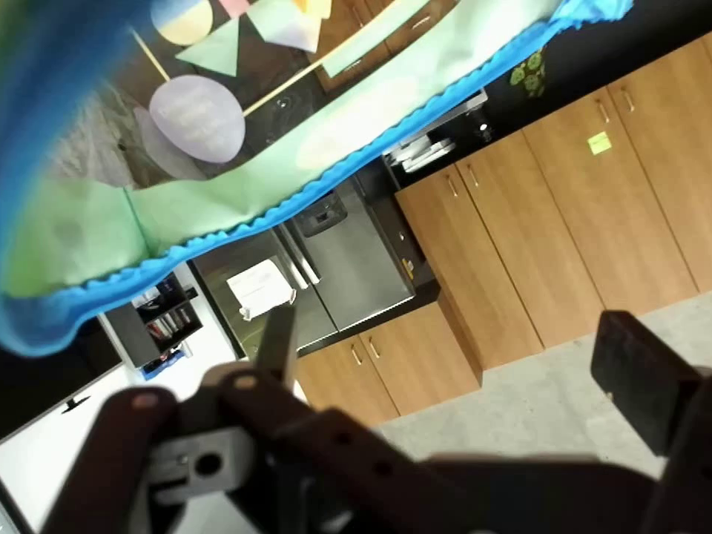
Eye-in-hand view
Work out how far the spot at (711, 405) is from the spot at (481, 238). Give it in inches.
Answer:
Around 100.7 in, point to point.
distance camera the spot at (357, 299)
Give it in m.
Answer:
About 2.593 m.
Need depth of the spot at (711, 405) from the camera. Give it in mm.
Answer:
I'd estimate 108 mm.
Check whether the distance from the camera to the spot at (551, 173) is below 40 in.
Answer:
No.
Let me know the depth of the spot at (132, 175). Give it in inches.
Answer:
That's 9.8 in.
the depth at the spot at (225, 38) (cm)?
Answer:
Around 33.5 cm.
